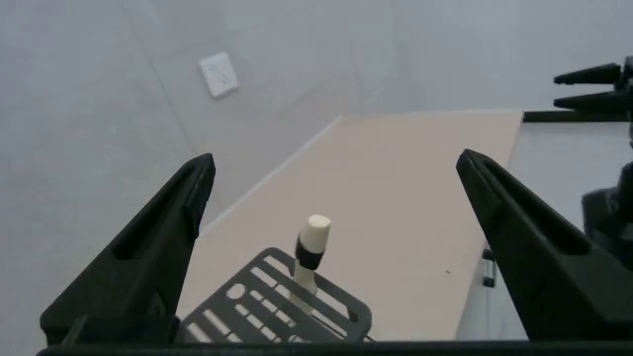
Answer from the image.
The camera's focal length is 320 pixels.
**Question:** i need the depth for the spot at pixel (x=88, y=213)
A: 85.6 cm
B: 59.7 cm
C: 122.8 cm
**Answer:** B: 59.7 cm

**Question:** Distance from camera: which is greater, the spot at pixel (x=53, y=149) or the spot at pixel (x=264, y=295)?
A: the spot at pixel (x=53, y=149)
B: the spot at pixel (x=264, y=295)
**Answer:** A: the spot at pixel (x=53, y=149)

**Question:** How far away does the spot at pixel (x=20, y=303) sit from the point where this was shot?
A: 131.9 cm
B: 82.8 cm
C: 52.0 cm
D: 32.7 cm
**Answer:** C: 52.0 cm

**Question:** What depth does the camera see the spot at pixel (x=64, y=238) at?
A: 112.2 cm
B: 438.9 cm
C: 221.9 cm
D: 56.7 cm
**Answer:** D: 56.7 cm

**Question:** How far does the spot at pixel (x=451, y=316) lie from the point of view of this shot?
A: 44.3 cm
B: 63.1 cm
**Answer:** A: 44.3 cm

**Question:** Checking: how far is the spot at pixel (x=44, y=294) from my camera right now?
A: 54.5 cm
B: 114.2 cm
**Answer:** A: 54.5 cm

